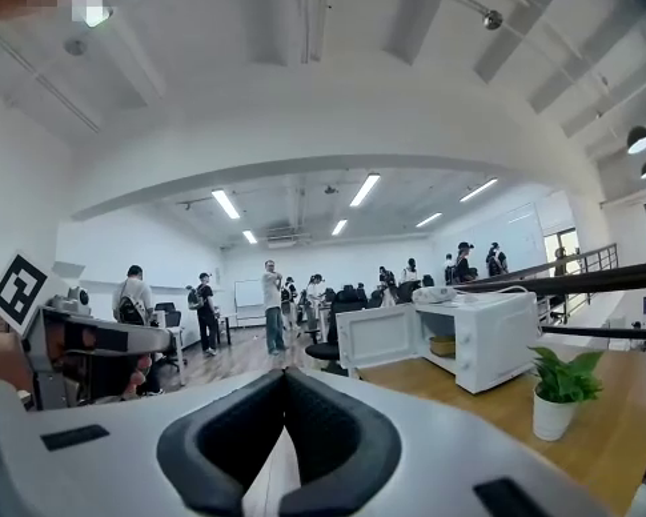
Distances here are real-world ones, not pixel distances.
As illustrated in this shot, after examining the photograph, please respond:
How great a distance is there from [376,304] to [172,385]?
303.7 cm

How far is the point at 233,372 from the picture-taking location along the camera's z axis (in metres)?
2.602

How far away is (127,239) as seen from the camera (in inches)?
87.76

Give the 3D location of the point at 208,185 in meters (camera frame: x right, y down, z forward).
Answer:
(-1.019, -0.679, 1.591)

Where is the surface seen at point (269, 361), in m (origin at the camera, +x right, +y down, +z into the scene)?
(-0.862, 1.755, 3.068)

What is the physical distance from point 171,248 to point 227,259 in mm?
1814

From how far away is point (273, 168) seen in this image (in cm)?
159.4

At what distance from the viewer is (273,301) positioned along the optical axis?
146.10 inches

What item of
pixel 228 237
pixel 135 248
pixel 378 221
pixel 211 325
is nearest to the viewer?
pixel 135 248

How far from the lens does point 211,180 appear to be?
153.5cm

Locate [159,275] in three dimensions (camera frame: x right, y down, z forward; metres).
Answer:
(-2.937, 0.280, 2.896)

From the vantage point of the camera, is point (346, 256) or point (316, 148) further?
point (346, 256)

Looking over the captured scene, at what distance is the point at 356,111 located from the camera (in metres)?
1.692

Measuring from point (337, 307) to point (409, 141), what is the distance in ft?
6.762

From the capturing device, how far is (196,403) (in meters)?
0.056

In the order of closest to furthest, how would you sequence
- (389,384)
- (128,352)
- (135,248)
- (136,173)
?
1. (128,352)
2. (389,384)
3. (136,173)
4. (135,248)

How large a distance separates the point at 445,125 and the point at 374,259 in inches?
155.76

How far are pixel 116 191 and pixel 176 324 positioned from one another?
2.274 m

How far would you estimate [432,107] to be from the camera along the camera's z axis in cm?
186.3

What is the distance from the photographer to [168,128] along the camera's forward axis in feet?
4.660

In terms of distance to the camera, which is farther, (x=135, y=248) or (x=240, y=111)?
(x=135, y=248)

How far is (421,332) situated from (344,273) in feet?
14.643

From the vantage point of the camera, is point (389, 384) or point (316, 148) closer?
point (389, 384)
